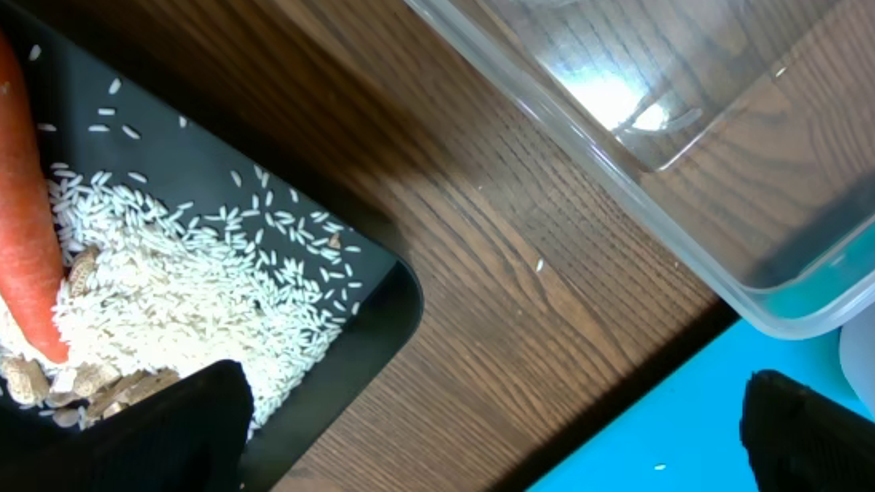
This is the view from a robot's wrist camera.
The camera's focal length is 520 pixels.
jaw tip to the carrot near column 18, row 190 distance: 7 in
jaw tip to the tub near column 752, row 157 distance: 7 in
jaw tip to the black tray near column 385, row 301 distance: 5 in
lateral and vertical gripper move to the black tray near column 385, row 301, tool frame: 2 in to the left; 2 in down
